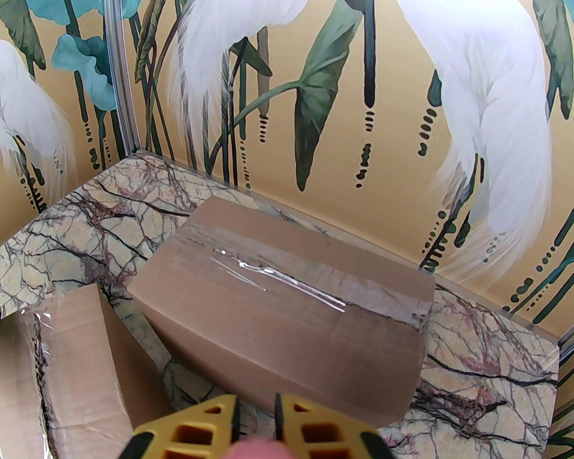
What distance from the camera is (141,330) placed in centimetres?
37.2

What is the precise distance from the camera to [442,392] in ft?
0.954

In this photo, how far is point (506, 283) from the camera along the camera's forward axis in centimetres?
36.7

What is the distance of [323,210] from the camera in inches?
21.31

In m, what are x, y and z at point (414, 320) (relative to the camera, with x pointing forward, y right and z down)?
(0.189, 0.113, 0.064)

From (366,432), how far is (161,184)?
62.6cm

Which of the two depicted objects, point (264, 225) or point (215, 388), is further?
point (215, 388)

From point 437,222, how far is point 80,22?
2.820 ft

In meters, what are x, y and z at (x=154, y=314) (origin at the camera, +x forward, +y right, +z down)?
(0.223, -0.082, 0.065)

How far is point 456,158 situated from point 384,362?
316 mm

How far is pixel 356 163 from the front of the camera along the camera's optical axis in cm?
44.8

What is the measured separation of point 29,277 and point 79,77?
1.580ft

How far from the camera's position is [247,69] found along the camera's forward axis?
458 mm

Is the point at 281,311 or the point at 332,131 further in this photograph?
the point at 332,131

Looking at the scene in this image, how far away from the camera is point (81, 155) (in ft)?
2.200

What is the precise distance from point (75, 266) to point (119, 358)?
0.335 meters

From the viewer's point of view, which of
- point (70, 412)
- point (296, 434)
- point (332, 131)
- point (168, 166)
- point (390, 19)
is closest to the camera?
point (296, 434)

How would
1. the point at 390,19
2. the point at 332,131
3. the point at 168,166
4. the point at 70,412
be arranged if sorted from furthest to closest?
the point at 168,166 → the point at 332,131 → the point at 390,19 → the point at 70,412

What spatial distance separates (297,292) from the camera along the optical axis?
216 millimetres

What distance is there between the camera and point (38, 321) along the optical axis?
0.616ft

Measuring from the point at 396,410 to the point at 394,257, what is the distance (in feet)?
1.207

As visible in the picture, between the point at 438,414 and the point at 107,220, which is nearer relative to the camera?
the point at 438,414

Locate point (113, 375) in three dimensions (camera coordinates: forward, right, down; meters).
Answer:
(0.168, -0.098, 0.097)
